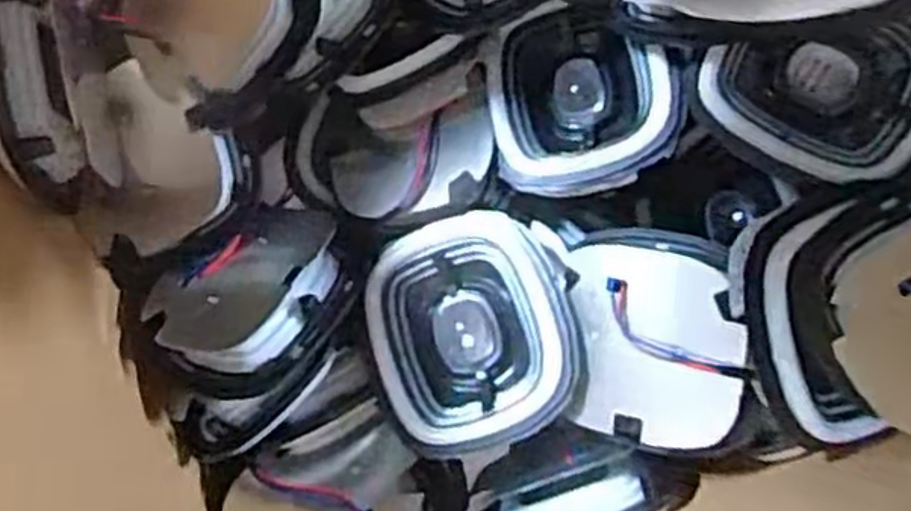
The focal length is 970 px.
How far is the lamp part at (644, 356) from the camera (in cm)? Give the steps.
Endpoints: (652, 232), (652, 450)
Actual span ≈ 13.0 cm
Span in pixels = 450 - 232 = 218 px
Depth = focal length · actual span / span in pixels = 970 · 13.0 / 218 = 57.8 cm
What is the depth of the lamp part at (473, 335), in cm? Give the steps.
Endpoints: (463, 213), (463, 461)
Actual span ≈ 15.8 cm
Span in pixels = 461 - 213 = 248 px
Depth = focal length · actual span / span in pixels = 970 · 15.8 / 248 = 61.8 cm
